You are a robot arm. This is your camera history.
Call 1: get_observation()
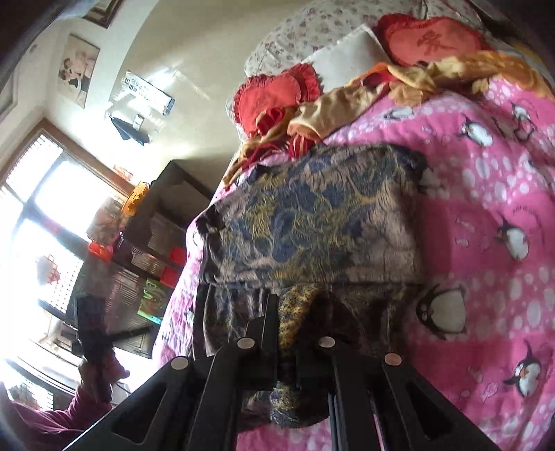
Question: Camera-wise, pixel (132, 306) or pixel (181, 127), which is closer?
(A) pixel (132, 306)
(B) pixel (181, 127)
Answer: B

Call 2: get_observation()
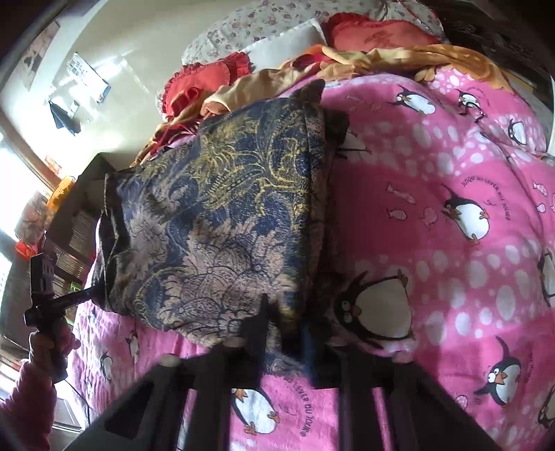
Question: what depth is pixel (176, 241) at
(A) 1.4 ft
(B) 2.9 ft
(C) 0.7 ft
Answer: C

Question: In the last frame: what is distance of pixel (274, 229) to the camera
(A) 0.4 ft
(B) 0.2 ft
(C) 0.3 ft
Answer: A

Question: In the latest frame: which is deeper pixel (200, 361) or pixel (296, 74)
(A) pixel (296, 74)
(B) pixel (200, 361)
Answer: A

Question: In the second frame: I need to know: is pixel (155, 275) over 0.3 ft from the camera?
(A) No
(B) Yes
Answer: B

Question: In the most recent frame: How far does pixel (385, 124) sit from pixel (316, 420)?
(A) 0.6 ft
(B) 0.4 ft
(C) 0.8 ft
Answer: C

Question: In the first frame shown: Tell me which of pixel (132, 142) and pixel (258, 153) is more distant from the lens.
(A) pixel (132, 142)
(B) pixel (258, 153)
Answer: A

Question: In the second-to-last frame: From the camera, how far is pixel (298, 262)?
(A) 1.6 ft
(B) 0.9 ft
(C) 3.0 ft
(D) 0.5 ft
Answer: B

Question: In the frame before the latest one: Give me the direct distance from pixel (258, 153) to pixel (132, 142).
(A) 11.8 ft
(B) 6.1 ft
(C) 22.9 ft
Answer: B

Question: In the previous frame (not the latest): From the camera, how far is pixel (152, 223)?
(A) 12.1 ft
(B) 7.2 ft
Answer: B

